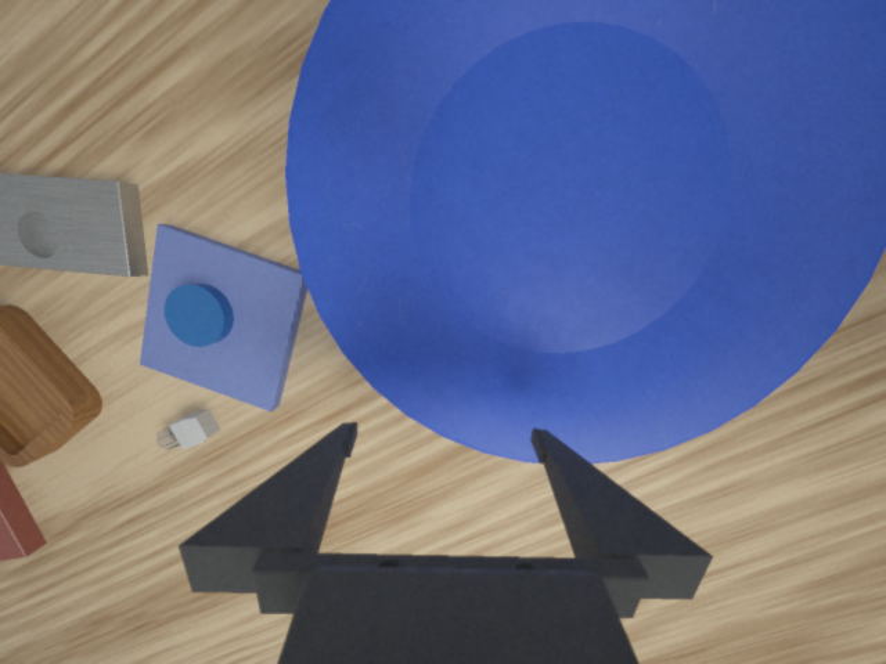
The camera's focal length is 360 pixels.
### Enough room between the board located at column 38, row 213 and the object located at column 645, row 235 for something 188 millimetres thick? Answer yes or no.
No

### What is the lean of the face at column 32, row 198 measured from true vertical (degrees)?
Approximately 90 degrees

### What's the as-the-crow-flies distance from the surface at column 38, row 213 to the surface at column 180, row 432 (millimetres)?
Approximately 140 millimetres

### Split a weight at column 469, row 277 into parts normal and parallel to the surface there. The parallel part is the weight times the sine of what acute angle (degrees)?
Approximately 0 degrees

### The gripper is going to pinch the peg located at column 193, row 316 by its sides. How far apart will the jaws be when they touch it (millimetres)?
Approximately 33 millimetres

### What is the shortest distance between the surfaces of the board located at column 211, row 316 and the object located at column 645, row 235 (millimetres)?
Approximately 13 millimetres

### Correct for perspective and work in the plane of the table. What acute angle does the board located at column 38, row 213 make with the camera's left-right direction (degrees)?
Approximately 4 degrees

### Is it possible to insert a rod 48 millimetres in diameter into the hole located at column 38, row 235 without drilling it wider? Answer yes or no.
No

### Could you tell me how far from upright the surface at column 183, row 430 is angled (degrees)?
Approximately 89 degrees

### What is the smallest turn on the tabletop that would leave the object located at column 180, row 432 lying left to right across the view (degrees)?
Approximately 22 degrees

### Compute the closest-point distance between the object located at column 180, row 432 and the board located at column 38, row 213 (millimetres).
Approximately 83 millimetres

